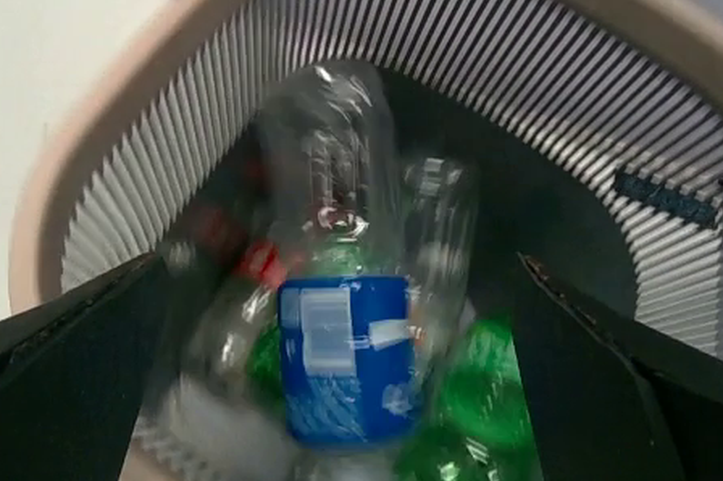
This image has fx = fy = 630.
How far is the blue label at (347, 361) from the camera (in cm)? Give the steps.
True span ≈ 7.4 cm
Edge pixels: (341, 278), (354, 442)
Apparent span = √((354 − 341)² + (442 − 278)²) = 165 px
Distance from the camera = focal length × true span / apparent span = 630 × 7.4 / 165 = 28.3 cm
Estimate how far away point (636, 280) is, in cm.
32.6
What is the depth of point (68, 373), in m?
0.101
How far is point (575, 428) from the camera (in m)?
0.105
